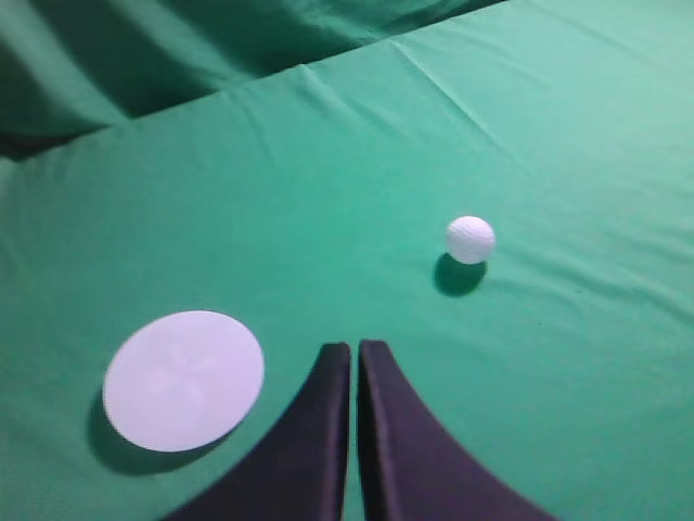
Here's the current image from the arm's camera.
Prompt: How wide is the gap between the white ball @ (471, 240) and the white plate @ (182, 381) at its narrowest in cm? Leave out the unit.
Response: 17.1

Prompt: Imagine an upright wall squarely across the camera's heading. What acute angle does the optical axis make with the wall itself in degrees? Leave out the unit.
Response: 42

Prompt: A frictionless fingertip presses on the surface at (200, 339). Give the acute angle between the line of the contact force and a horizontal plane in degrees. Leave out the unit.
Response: 84

